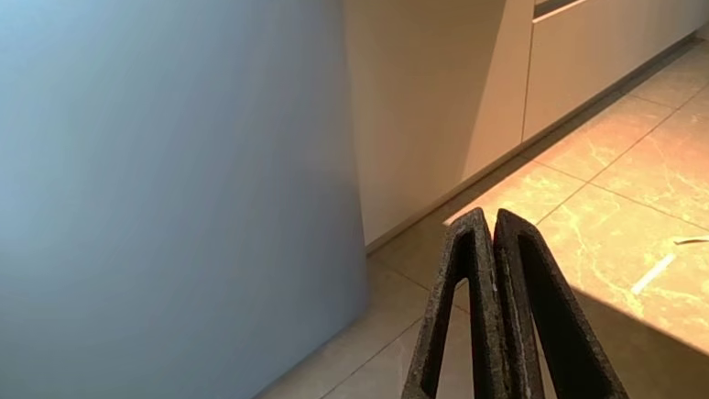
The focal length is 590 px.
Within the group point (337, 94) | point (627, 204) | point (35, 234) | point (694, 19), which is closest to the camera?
point (35, 234)

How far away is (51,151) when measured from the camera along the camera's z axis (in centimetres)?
65.3

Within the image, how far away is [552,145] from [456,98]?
561 mm

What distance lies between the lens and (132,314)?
78.7 cm

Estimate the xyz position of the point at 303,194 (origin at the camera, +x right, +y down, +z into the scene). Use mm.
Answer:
(-73, -6, 916)

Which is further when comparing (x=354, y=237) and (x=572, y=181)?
(x=572, y=181)

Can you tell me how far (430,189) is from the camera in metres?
1.292

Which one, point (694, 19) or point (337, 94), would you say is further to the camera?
point (694, 19)

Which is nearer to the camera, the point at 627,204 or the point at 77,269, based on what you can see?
the point at 77,269

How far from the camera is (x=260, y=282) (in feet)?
3.021

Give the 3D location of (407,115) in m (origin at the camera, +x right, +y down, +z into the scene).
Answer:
(0.103, -0.159, 1.139)

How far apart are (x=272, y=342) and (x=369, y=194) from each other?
33.6 cm

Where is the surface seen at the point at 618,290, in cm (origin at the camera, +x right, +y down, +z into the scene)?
(55.5, 18.9, 117.2)

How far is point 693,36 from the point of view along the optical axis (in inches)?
86.35

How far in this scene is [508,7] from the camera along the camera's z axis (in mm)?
1235

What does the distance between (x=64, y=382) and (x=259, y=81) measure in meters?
0.440

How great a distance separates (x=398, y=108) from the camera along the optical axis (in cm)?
111.9

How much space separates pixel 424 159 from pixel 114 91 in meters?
0.689

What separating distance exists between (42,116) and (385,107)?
0.587 metres

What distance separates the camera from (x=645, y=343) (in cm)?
105.0

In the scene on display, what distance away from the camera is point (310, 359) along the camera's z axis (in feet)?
3.598

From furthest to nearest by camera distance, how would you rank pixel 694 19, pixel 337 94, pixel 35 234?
pixel 694 19, pixel 337 94, pixel 35 234

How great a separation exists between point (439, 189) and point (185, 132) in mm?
684
